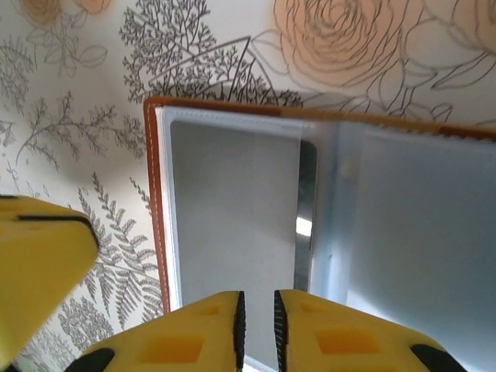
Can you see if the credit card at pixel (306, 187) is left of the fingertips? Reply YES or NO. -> NO
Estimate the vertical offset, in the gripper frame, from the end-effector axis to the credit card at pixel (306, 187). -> The gripper should go 24 millimeters up.
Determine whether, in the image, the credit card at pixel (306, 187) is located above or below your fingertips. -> The credit card at pixel (306, 187) appears above the fingertips in the image.
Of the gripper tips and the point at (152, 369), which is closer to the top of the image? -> The gripper tips are nearer the top of the image than the point at (152, 369).
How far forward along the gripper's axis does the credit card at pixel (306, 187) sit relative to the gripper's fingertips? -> About 20 millimeters along the axis.
